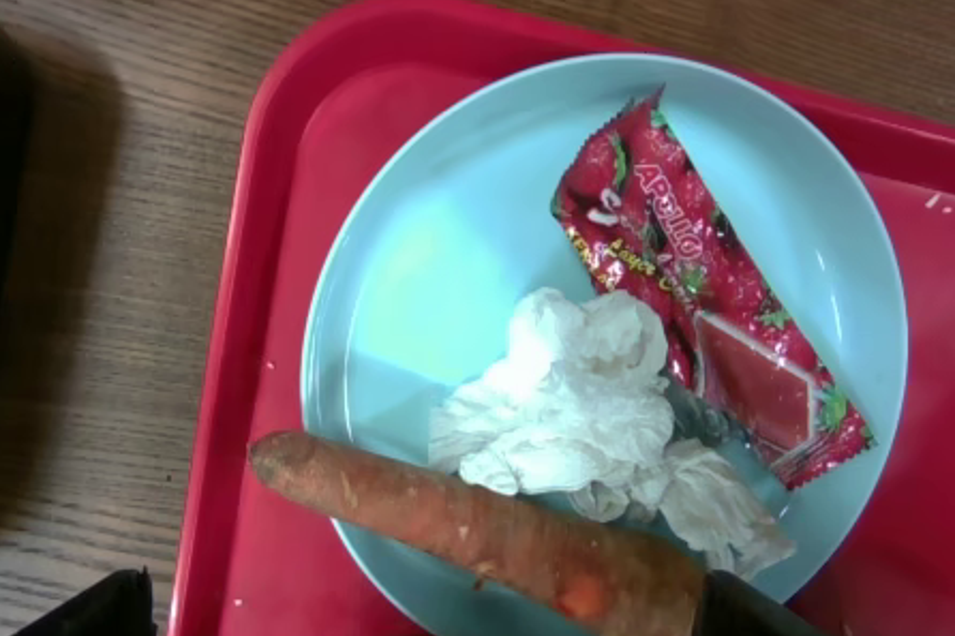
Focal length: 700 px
> Which lateral direction should the end effector move to line up with the orange carrot at (602, 572)?
Right
> Ignoring horizontal offset, is the plate at (450, 245) down or up from the orange carrot at (602, 572) in the frame?
Up
> Which direction, right or left, gets the tray at (938, 592) over to the plate at (450, 245)?
Left
